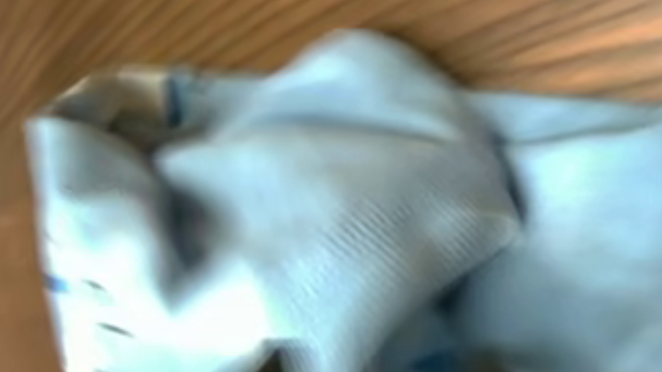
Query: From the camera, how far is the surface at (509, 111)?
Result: 6.8 in
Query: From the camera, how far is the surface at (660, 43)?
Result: 5.7 in
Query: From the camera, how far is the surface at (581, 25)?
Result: 6.2 in
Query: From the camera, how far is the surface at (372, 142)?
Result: 6.5 in
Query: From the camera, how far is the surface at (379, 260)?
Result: 5.9 in
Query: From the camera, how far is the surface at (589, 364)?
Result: 6.5 in
